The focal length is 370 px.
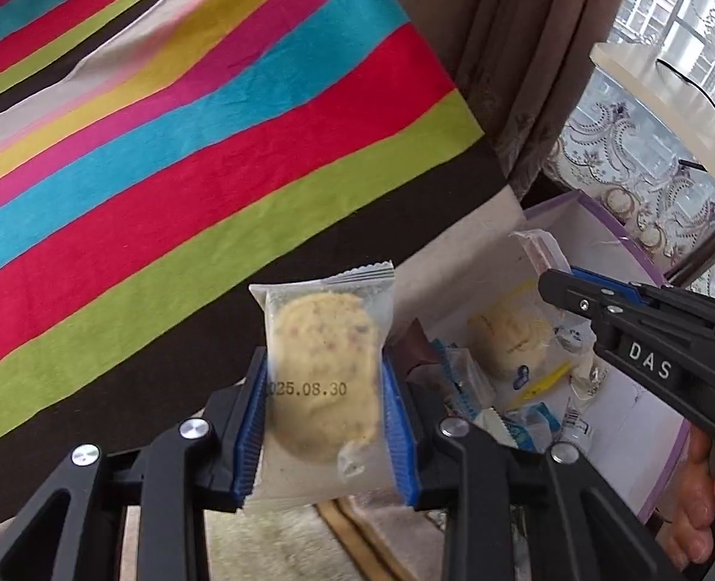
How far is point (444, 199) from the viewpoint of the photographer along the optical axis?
9.77 inches

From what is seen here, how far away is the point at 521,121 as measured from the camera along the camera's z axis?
0.675m

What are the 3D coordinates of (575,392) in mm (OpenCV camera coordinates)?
(228, 108, 329)

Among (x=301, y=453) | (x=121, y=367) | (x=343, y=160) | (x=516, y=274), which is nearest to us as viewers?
(x=301, y=453)

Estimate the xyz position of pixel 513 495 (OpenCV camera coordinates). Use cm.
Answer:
(3.6, 4.6, 6.9)

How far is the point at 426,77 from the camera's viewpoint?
259 mm

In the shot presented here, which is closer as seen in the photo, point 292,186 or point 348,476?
point 348,476

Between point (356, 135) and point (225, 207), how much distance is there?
0.117 metres

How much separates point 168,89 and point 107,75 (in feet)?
0.295

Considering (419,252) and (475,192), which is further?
(475,192)

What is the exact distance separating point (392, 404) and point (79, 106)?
1.230 ft

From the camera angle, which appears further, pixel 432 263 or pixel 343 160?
pixel 343 160

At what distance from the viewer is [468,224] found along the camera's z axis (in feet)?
0.791

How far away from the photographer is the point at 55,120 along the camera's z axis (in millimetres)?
238

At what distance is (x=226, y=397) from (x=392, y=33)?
28.8 centimetres

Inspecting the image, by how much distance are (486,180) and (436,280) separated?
0.105 metres

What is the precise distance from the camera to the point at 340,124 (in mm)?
270

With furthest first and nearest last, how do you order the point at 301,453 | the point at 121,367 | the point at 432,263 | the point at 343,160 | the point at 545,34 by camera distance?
the point at 545,34
the point at 343,160
the point at 432,263
the point at 121,367
the point at 301,453

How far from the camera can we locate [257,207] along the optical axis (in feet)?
0.726

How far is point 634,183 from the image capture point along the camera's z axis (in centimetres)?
85.5

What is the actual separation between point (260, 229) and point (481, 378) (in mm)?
210

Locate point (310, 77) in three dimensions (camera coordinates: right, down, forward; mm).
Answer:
(-37, -178, 274)

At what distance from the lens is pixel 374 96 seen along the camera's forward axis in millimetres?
274
